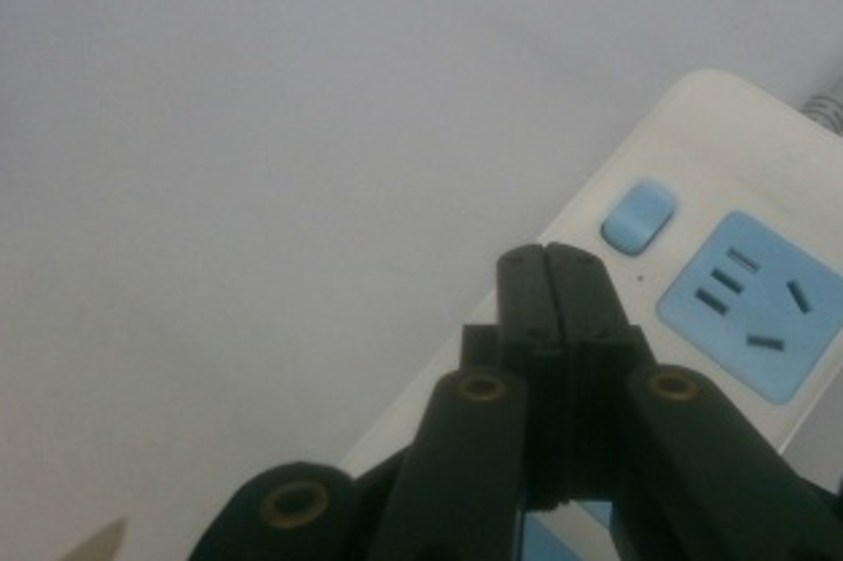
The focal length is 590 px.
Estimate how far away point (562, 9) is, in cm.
20.5
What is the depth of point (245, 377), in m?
0.166
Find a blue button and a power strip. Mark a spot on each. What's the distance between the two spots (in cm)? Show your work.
Blue button: at (642, 213), depth: about 14.2 cm
Power strip: at (753, 226), depth: about 13.9 cm
Gap across the image: about 2.6 cm
Depth gap = 14.2 - 13.9 = 0.3 cm
Straight-line distance = sqrt(gap across the image^2 + depth gap^2) = sqrt(2.6^2 + 0.3^2) = 2.6 cm
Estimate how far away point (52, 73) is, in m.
0.210
